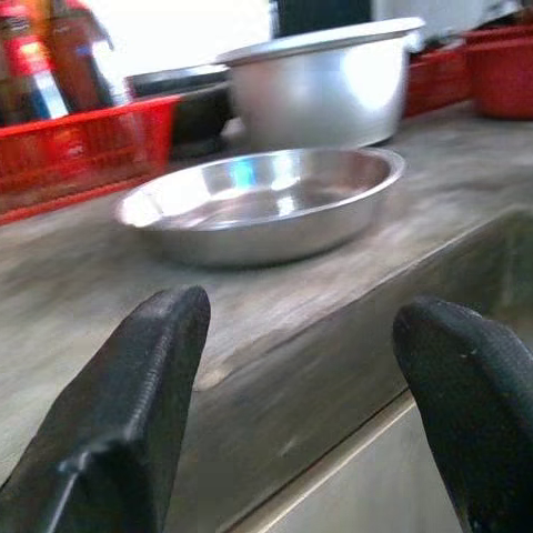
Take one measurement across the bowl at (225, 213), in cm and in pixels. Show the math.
Physical size ≈ 15.4 cm
Edge pixels: (129, 227), (387, 191)
Apparent size = √((387 − 129)² + (227 − 191)²) = 260 px
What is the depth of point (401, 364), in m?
0.103
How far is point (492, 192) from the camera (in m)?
0.338
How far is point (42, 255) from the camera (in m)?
0.337
